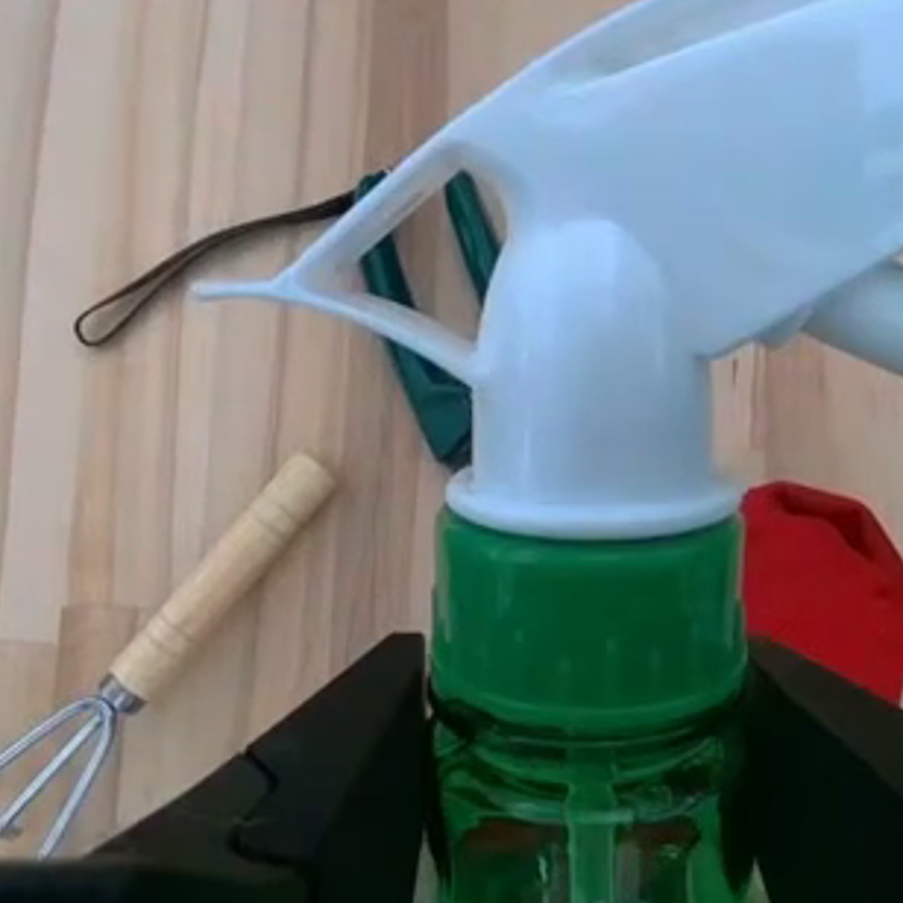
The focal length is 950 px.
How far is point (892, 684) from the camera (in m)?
0.250
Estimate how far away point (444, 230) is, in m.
0.321
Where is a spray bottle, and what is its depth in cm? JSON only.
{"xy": [766, 133], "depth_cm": 7.4}
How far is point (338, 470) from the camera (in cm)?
31.7
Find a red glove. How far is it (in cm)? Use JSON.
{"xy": [831, 596], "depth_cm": 25.1}
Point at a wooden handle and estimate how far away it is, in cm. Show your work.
Location: (291, 499)
Edge pixels: (130, 687), (319, 467)
Span in the image = √((319 − 130)² + (687 − 467)²) = 290 px
Actual span ≈ 8.9 cm
Depth = focal length × actual span / span in the image = 950 × 8.9 / 290 = 29.2 cm
